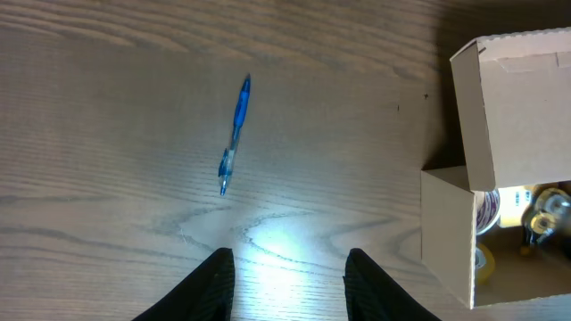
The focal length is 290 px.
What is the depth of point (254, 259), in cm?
38.5
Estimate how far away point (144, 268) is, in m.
0.377
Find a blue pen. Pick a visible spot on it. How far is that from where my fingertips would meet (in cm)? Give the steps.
Where the fingertips would meet: at (284, 263), depth: about 9.5 cm
Blue pen: at (227, 164), depth: about 35.2 cm
Forward = object depth - fingertip depth = 35.2 - 9.5 = 25.7 cm
Right of the fingertips: about -7.2 cm
Down from the fingertips: about -3.0 cm
Distance = sqrt(forward^2 + right^2 + down^2) = sqrt(25.7^2 + (-7.2)^2 + (-3.0)^2) = 26.9 cm
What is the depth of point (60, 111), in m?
0.329
